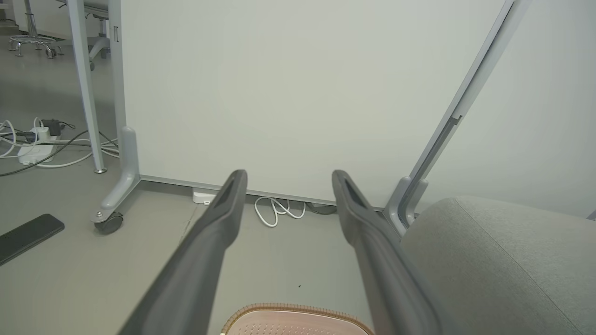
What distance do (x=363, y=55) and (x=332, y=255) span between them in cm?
62.2

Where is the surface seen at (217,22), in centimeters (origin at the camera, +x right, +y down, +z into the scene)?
(-19.7, -33.9, 55.1)

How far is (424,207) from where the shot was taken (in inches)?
37.29

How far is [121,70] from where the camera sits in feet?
1.908

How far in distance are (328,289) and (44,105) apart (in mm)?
1608

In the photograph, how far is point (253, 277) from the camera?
61.6 cm

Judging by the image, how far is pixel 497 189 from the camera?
0.929 metres

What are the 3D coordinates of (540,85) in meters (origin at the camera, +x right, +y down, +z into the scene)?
(0.796, -0.245, 0.706)

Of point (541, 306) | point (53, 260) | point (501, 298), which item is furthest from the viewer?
point (53, 260)

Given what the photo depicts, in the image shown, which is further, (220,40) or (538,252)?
(220,40)

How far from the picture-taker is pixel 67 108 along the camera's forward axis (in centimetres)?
112.4

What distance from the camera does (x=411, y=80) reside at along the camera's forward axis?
672 mm

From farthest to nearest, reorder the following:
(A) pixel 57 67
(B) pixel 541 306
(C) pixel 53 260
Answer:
(A) pixel 57 67, (C) pixel 53 260, (B) pixel 541 306

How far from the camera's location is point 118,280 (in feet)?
1.707

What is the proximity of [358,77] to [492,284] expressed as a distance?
56.6cm

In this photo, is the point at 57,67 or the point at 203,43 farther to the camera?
the point at 57,67

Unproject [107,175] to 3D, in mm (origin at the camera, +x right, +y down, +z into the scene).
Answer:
(-693, 55, 806)

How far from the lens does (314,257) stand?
0.724m

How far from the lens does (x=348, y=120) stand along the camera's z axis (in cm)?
71.5

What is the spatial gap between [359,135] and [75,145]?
1131mm

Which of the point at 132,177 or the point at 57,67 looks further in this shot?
the point at 57,67

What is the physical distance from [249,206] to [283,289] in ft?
1.087

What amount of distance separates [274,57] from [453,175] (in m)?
0.795
